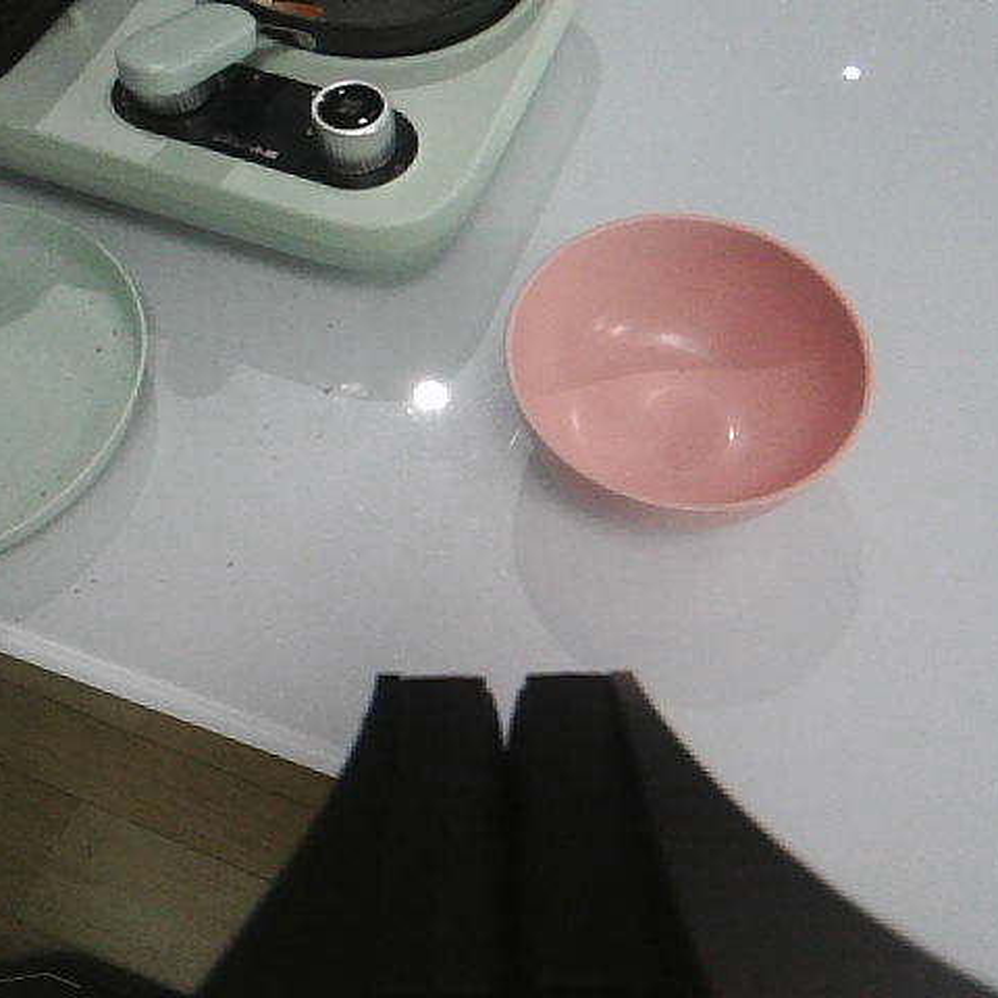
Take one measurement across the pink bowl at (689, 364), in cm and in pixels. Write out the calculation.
Physical span: about 13.2 cm
Opposite edges: (508, 363), (868, 363)
Apparent span = 868 - 508 = 360 px
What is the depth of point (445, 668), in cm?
37.9
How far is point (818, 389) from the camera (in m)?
0.385
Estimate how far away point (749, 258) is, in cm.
40.5
